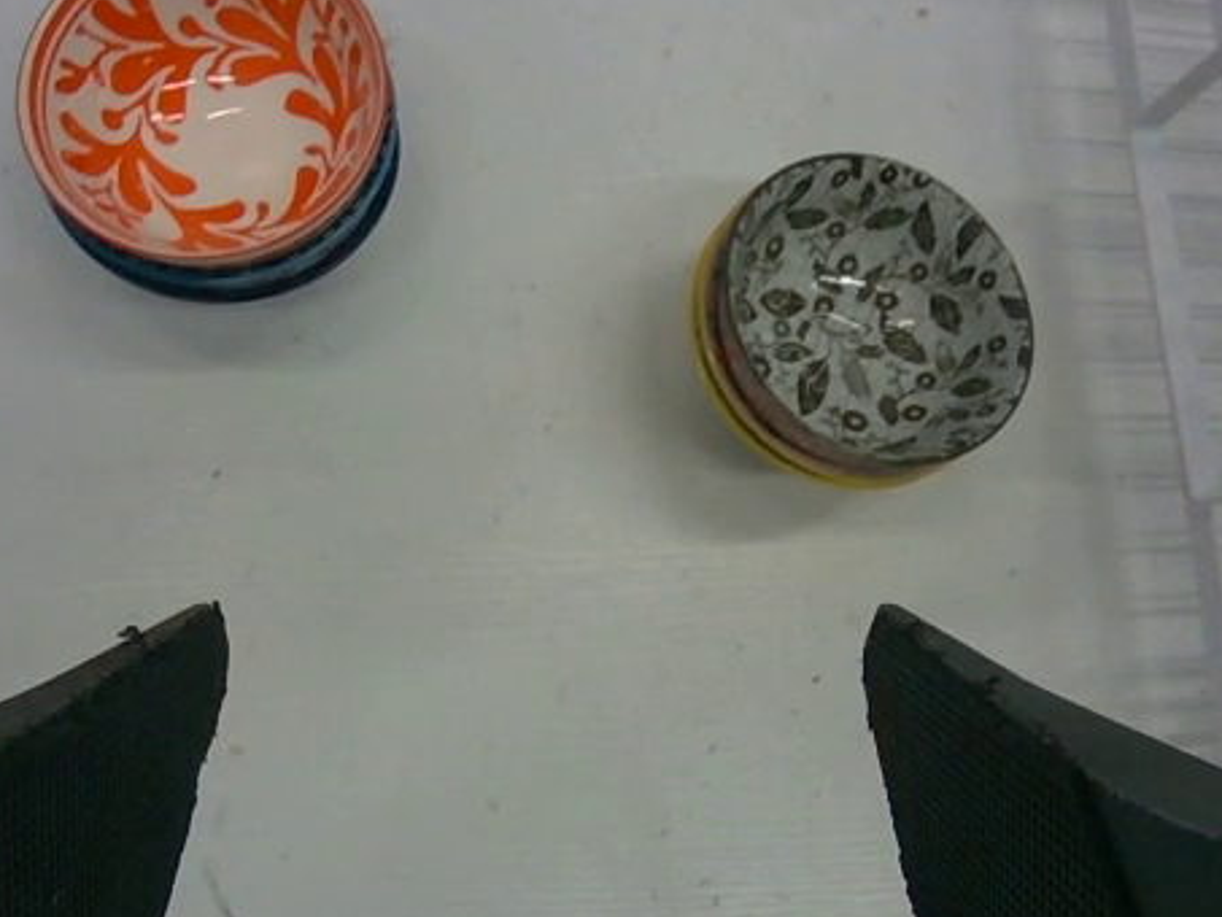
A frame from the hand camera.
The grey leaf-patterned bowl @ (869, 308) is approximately 117 millimetres in width.
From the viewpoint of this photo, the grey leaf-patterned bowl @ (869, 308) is 413 millimetres away.
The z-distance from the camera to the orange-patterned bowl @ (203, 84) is 371 millimetres.
